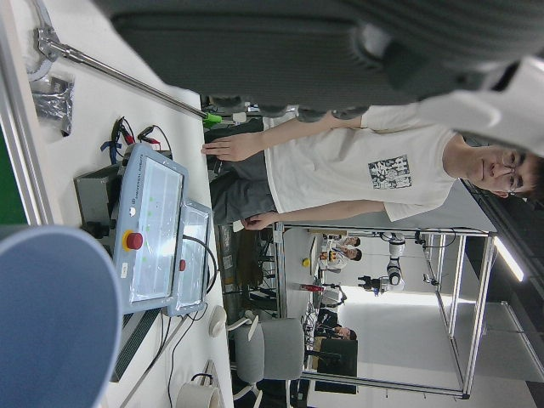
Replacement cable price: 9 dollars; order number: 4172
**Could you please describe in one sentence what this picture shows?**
A sideways view of a robotics workspace shows a person in a white T-shirt standing at a white table with control panels, cables and a blue rounded object, with more people and a white robot arm in the background.

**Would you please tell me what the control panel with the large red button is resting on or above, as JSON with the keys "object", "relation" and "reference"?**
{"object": "control panel", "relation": "on", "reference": "white table"}

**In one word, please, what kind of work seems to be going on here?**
Robotics

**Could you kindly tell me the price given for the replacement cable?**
9 dollars

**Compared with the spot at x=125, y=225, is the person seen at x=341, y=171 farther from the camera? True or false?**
True.

